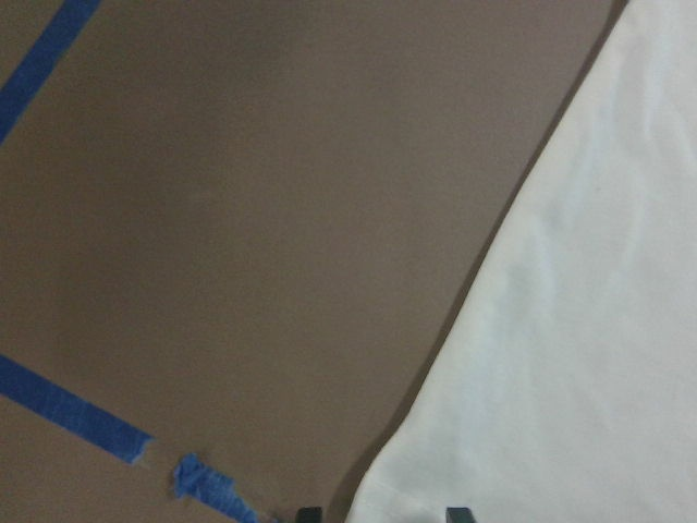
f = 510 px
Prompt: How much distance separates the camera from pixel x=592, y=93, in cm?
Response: 18.2 centimetres

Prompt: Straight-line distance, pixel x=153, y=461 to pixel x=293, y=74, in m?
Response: 0.132 metres

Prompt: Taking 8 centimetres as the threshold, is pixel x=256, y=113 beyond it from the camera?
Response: Yes

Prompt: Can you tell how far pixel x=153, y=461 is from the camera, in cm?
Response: 15.4 centimetres

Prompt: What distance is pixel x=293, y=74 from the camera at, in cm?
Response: 17.2 centimetres

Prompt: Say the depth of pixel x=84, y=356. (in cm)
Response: 15.6 centimetres

